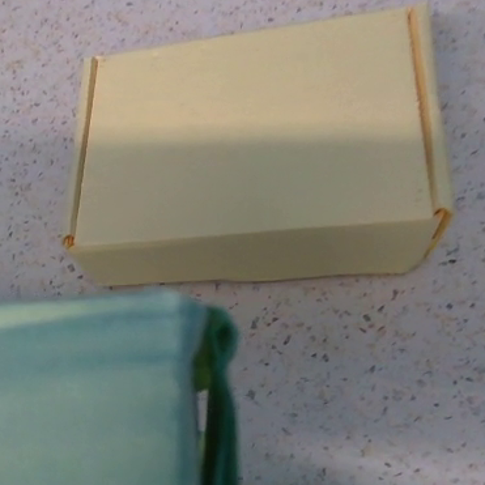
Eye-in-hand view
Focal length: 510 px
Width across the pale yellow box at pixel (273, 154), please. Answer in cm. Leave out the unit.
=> 15.0
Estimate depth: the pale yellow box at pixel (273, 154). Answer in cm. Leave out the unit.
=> 20.4
